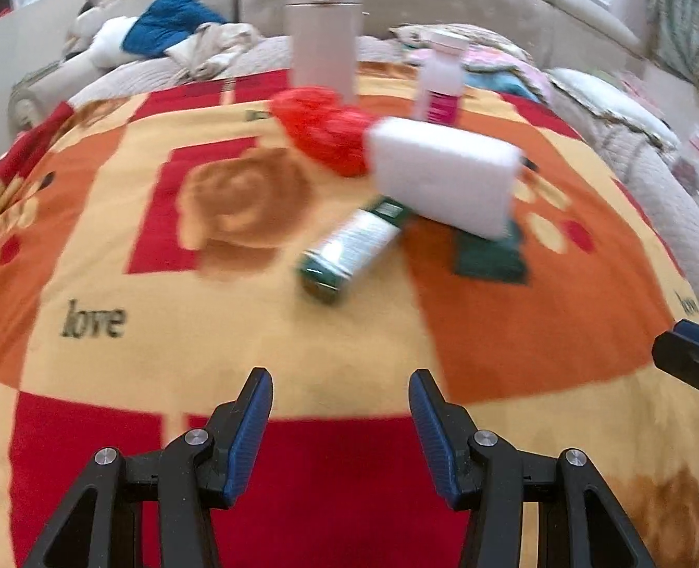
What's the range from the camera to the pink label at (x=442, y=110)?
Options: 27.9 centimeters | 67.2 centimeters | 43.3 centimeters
27.9 centimeters
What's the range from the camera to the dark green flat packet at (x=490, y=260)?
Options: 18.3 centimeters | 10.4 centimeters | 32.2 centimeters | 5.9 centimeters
18.3 centimeters
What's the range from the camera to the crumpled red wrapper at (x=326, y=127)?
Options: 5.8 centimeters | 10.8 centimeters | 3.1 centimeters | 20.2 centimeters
20.2 centimeters
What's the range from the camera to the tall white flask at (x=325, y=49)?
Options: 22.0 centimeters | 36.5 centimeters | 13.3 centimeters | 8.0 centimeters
22.0 centimeters
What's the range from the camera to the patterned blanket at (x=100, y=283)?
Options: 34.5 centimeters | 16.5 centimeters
16.5 centimeters
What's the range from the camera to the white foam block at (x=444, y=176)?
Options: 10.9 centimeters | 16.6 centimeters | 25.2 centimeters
16.6 centimeters
